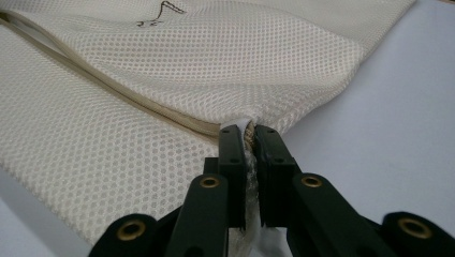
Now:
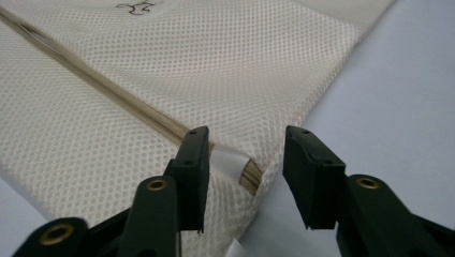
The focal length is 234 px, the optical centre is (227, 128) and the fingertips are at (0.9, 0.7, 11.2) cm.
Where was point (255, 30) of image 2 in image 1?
[261, 43]
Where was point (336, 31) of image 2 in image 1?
[341, 49]
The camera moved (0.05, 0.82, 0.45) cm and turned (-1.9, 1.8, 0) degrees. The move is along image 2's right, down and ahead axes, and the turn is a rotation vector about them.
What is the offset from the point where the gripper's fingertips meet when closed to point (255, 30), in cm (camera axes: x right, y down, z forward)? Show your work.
In image 1: (261, 43)
Lens distortion: small
With the camera's turn undone = (261, 43) rotated by (1.9, -1.8, 0) degrees = (254, 34)
Shift in y = 34 − 30 = 4 px, too small to triangulate
Depth ≈ 21.7 cm
Right of the camera = (x − centre x) × depth ÷ focal length = (255 − 227) × 21.7 ÷ 234 = 2.6 cm
Down from the camera = (y − centre y) × depth ÷ focal length = (30 − 128) × 21.7 ÷ 234 = -9.1 cm
From the fingertips = (right, down, depth) − fingertips = (2.6, -9.1, 21.7) − (0.9, 0.7, 11.2) = (1.7, -9.8, 10.5) cm
Between the fingers? no
